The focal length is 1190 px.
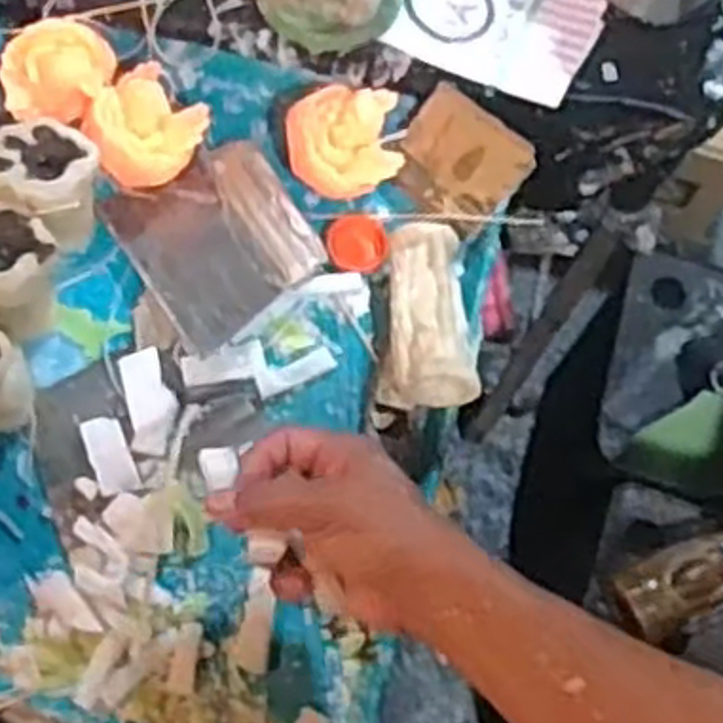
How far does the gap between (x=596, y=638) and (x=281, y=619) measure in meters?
0.234

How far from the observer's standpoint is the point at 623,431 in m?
1.151

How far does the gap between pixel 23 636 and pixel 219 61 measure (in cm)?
39.8

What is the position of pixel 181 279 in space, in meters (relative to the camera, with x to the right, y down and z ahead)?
(-0.113, -0.051, 0.736)

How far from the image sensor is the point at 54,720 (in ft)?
2.141

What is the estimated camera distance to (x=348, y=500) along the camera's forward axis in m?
0.581

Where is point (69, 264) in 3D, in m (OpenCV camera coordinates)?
(-0.188, -0.062, 0.751)

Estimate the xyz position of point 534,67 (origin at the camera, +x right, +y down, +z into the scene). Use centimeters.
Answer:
(10.8, -18.7, 77.1)

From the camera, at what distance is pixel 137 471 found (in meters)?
0.711

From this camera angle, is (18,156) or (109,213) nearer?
(18,156)

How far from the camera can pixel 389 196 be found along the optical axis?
77.6 cm

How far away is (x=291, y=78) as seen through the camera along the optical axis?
2.612 feet

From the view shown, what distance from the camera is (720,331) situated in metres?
1.163

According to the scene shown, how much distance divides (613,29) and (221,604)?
1.451 feet

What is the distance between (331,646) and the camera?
69.1cm

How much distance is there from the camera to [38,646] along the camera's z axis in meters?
0.670

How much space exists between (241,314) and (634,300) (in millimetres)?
575

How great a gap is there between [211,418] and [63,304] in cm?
12.3

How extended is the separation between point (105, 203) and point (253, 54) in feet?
0.456
